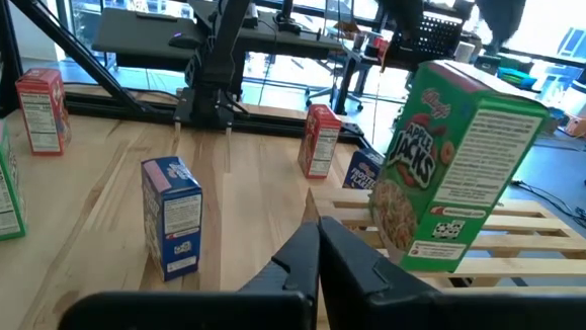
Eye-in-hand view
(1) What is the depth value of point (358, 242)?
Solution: approx. 82 millimetres
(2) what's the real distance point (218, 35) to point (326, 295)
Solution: approx. 589 millimetres
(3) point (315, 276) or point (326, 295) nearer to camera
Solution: point (315, 276)
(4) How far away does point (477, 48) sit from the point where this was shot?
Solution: approx. 2617 millimetres
